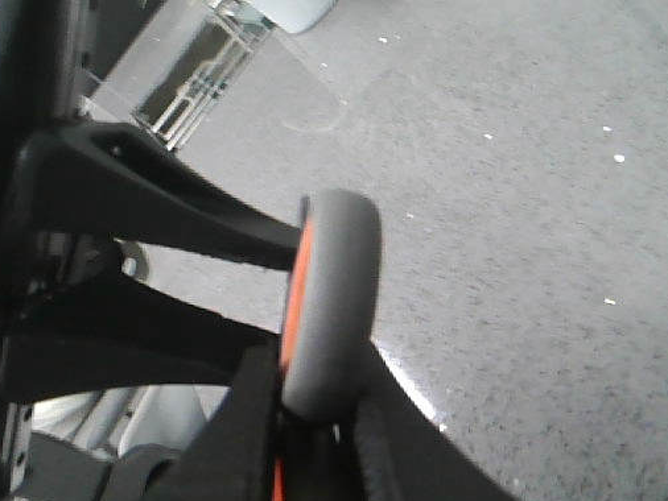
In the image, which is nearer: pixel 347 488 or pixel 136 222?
pixel 347 488

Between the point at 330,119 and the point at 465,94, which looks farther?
the point at 330,119

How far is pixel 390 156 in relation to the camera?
2.161 feet

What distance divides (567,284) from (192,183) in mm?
318

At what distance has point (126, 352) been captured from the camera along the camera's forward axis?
17.2cm

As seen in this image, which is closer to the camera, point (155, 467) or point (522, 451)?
point (522, 451)

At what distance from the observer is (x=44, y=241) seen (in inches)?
6.71

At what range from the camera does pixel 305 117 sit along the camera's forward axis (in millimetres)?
861

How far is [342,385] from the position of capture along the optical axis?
0.088 metres

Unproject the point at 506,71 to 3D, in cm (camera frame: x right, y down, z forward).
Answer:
(16.0, -16.6, 60.0)

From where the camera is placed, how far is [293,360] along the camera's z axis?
9.0 cm

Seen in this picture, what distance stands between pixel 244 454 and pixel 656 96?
0.466m

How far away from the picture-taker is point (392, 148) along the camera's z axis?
26.08 inches

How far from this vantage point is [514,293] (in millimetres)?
451

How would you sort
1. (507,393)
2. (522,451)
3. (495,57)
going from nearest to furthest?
(522,451) < (507,393) < (495,57)

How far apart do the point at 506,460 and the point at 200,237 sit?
291 mm

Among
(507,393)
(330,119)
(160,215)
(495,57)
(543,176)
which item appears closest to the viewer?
(160,215)

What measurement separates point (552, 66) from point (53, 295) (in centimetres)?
49.3

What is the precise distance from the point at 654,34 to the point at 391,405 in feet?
1.649

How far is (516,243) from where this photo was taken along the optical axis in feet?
1.554

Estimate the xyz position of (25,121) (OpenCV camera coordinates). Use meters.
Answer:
(-0.076, -0.032, 0.157)

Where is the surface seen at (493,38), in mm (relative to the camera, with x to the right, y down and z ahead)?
(159, -213, 647)

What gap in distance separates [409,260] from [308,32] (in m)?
0.627
